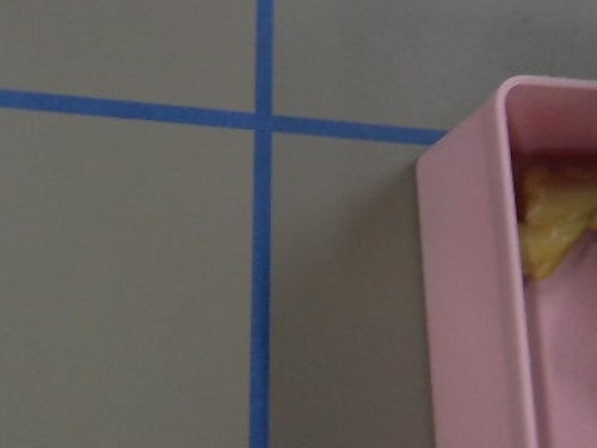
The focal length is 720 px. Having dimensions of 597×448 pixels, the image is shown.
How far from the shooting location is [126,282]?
35.8 centimetres

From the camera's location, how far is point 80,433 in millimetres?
342

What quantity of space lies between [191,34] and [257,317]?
158 millimetres

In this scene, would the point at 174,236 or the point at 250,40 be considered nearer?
the point at 174,236

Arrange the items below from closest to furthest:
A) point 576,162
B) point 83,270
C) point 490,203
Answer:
1. point 490,203
2. point 83,270
3. point 576,162

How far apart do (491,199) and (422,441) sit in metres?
0.143

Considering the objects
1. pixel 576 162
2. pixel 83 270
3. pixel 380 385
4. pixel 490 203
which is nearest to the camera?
pixel 490 203

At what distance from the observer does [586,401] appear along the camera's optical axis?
0.416 m

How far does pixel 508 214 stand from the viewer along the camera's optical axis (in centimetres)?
30.5

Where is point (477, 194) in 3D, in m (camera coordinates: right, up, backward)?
(0.081, 0.014, -0.334)

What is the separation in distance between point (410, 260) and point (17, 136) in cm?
21.9

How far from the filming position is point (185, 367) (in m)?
0.360

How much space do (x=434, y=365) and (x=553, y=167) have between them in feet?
0.430

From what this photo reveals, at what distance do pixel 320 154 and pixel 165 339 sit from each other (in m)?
0.130

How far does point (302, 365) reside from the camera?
37.7cm

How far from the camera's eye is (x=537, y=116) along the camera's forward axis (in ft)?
1.192

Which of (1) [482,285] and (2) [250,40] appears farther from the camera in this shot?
(2) [250,40]

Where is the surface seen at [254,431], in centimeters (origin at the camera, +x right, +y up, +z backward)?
(-2.2, -10.4, -36.5)

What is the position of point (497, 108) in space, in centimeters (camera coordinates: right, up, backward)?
(8.5, 5.0, -31.4)

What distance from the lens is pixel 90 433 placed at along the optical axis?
1.126ft

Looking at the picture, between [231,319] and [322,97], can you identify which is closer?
[231,319]

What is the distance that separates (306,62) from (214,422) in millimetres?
200

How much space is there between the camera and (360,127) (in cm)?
40.6
